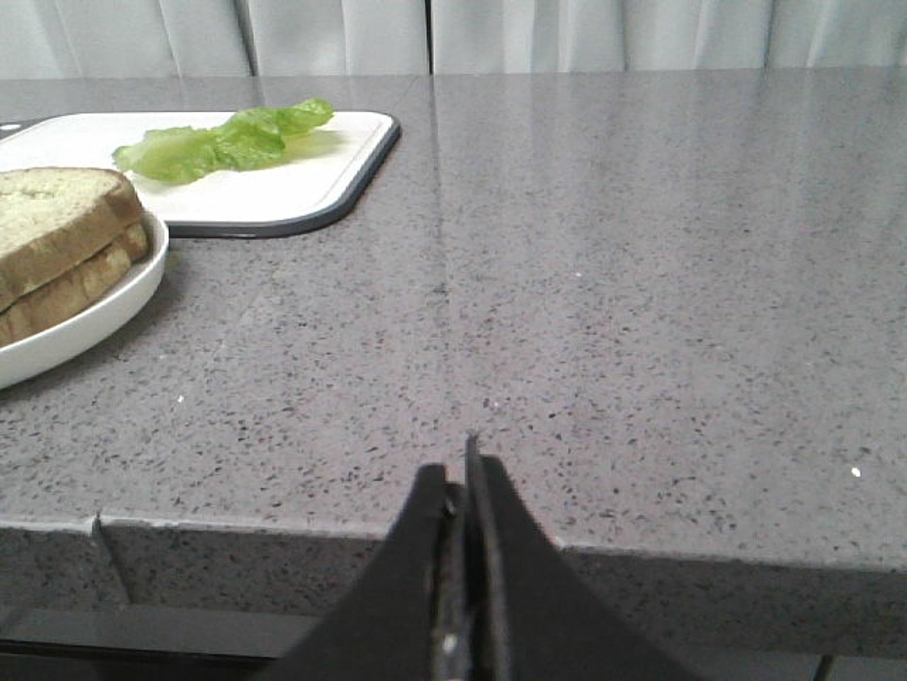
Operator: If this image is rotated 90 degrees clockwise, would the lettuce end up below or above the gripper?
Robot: above
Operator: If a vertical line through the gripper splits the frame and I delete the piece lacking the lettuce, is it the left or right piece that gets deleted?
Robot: right
